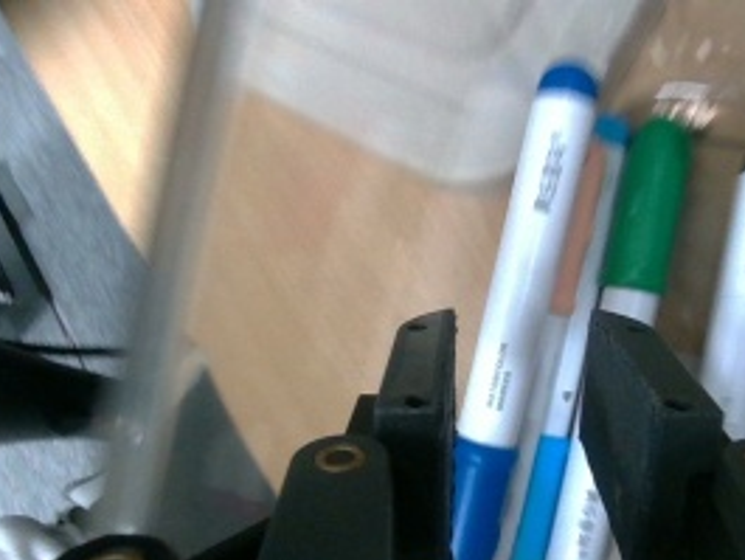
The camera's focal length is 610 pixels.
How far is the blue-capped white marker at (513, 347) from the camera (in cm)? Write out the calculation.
Physical size ≈ 1.3 cm
Opposite edges: (479, 340), (533, 352)
Apparent size = √((533 - 479)² + (352 - 340)²) = 55 px
Depth = focal length · physical size / apparent size = 610 · 1.3 / 55 = 14.4 cm
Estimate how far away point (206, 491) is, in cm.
23.6
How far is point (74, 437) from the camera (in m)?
0.461
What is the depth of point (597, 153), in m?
0.159
